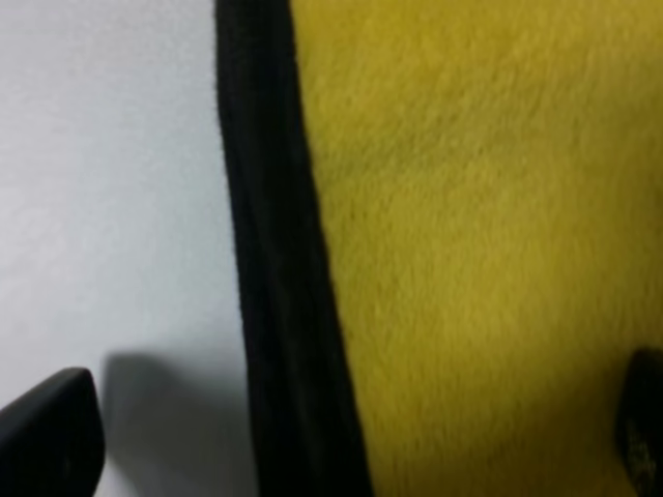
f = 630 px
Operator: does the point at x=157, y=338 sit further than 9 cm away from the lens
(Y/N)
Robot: Y
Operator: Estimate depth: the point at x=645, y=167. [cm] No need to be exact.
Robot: 12
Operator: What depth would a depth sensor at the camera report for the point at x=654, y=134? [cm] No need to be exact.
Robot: 12
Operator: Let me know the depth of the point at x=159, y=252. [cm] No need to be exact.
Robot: 14
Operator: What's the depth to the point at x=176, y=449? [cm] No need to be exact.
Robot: 14
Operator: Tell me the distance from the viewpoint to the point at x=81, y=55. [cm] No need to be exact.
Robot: 13
